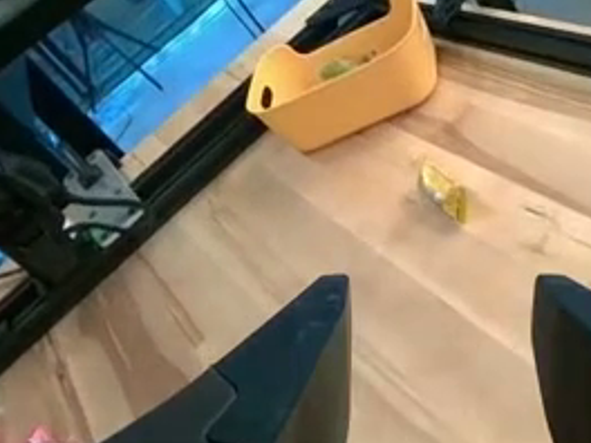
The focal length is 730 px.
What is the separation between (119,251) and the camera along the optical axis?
66.6 cm

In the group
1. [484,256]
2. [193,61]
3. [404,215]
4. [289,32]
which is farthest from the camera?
[193,61]

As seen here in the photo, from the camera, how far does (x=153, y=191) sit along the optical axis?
0.700 metres

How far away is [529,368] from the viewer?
35.7 centimetres

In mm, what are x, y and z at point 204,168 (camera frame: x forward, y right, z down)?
(677, -80, -48)

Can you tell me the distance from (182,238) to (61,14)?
554 millimetres

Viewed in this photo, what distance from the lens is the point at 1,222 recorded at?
619 millimetres

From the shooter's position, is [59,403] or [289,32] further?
[289,32]

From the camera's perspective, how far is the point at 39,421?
22.57 inches

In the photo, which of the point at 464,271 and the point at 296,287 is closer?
the point at 464,271

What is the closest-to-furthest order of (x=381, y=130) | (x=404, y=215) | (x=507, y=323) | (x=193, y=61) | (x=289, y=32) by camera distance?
(x=507, y=323), (x=404, y=215), (x=381, y=130), (x=289, y=32), (x=193, y=61)

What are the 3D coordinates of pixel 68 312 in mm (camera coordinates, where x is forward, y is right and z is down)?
(662, -193, 77)

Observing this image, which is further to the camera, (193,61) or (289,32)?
(193,61)

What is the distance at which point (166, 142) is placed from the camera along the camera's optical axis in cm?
78.2

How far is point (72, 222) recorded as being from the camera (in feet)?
2.244

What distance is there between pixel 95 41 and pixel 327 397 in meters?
3.663

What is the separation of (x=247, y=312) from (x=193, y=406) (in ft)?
1.481

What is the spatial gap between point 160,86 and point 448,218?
303.8 cm

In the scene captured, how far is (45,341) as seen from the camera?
2.140 ft

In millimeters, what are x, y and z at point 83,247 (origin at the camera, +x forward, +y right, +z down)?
(665, -181, 21)

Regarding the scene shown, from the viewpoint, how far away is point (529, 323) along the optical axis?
0.374 m

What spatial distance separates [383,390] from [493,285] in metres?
0.084

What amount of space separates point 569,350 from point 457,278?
0.341 metres
